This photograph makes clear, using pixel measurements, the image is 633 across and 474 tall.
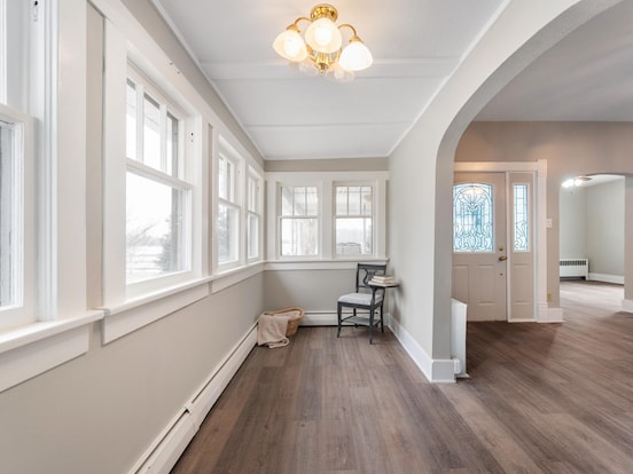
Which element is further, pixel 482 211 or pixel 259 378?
pixel 482 211

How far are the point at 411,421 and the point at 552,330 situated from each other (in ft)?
9.48

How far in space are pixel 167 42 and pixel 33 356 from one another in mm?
1582

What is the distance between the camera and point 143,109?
1446 millimetres

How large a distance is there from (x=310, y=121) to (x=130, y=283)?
7.15 feet

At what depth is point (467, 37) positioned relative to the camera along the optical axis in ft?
5.25

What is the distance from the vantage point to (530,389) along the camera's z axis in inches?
80.8

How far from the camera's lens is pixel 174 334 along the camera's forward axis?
1.57 metres

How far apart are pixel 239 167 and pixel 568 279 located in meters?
9.37

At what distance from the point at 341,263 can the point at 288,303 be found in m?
0.94

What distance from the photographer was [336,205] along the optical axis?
13.0 feet

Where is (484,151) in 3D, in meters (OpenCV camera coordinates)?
(2.39, -1.20, 3.69)

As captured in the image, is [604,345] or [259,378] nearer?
[259,378]

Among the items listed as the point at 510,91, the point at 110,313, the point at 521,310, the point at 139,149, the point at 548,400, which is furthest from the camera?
the point at 521,310

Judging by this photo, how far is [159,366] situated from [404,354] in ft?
7.45

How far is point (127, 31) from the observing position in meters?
1.21

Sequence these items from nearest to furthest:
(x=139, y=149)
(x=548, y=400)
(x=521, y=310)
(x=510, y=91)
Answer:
(x=139, y=149), (x=548, y=400), (x=510, y=91), (x=521, y=310)

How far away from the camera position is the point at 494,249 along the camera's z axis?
370 cm

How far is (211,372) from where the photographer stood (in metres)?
2.04

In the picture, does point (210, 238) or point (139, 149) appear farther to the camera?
point (210, 238)

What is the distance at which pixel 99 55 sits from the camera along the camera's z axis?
1080 mm

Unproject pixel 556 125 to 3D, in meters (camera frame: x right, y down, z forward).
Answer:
(3.44, -1.59, 3.67)

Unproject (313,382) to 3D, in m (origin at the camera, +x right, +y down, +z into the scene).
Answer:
(-0.01, 1.23, 2.26)
